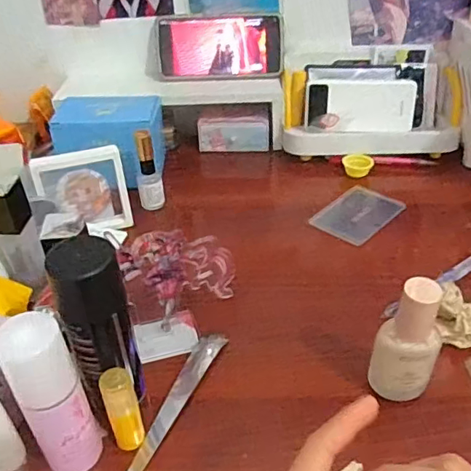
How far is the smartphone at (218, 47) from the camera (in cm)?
70.6
